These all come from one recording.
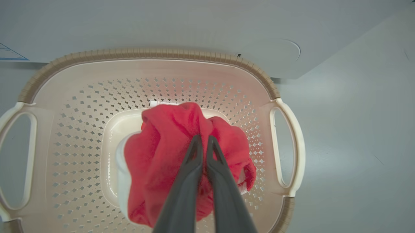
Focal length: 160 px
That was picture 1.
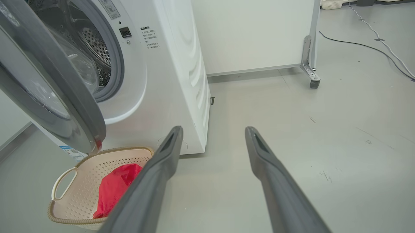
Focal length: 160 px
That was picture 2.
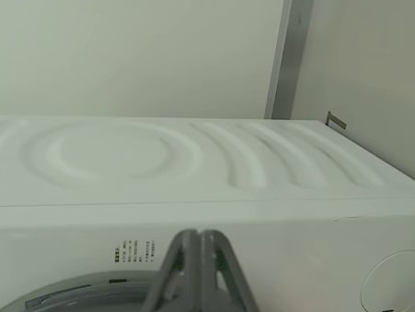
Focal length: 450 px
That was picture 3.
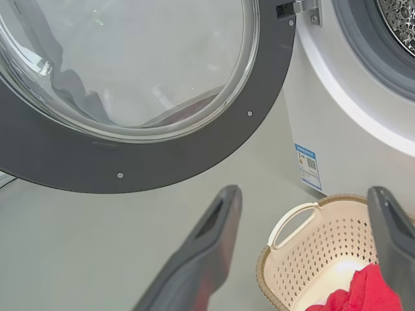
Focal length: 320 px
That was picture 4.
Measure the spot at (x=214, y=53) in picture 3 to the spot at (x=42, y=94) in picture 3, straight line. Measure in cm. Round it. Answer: around 36 centimeters
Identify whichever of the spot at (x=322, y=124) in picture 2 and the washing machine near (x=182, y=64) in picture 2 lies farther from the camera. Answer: the spot at (x=322, y=124) in picture 2
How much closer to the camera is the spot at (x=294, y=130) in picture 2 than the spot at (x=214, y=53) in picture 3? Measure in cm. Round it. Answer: 35 centimeters
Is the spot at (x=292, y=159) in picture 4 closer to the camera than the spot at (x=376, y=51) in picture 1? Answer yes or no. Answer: no
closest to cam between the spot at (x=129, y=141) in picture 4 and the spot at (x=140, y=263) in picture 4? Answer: the spot at (x=129, y=141) in picture 4
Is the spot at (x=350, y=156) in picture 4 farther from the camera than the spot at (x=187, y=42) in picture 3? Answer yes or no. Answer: no
